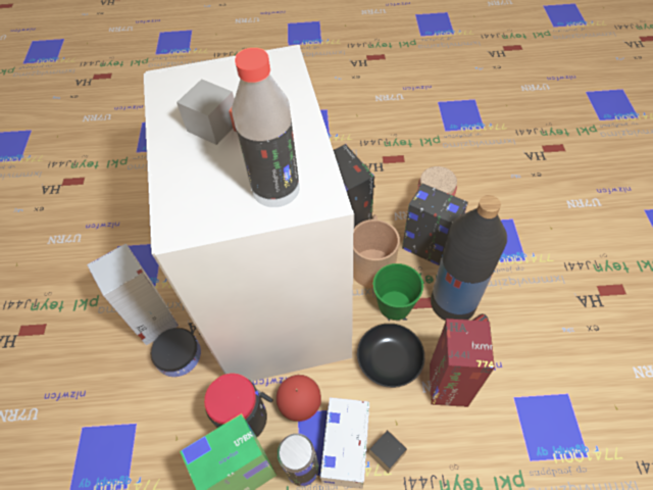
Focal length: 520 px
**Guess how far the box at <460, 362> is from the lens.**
About 72.5 centimeters.

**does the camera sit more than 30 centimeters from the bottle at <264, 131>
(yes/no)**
Yes.

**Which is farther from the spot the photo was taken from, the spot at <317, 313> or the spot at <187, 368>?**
The spot at <187, 368>.

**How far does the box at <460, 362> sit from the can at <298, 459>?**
About 26.5 centimeters.

